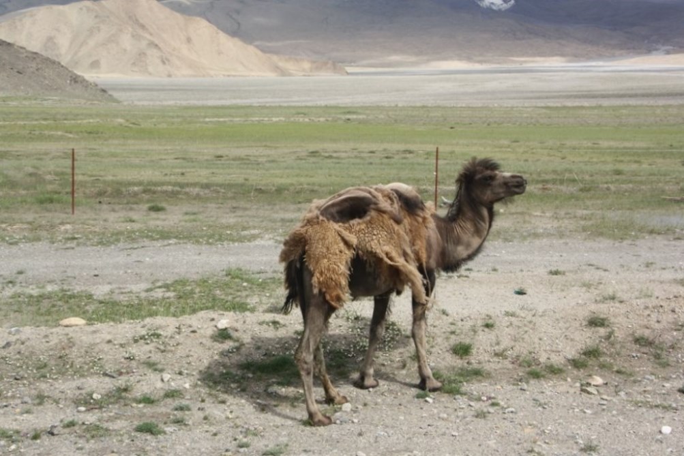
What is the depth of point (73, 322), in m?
11.570
